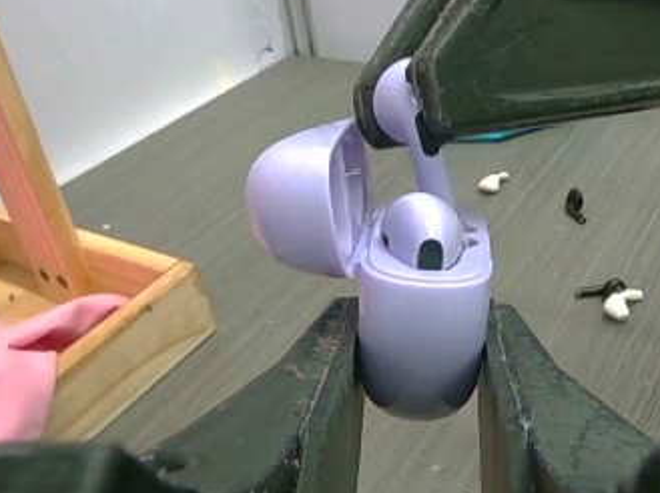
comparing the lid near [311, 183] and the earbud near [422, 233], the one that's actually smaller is the earbud.
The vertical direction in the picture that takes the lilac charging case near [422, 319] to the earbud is up.
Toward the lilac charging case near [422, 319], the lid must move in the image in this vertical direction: down.
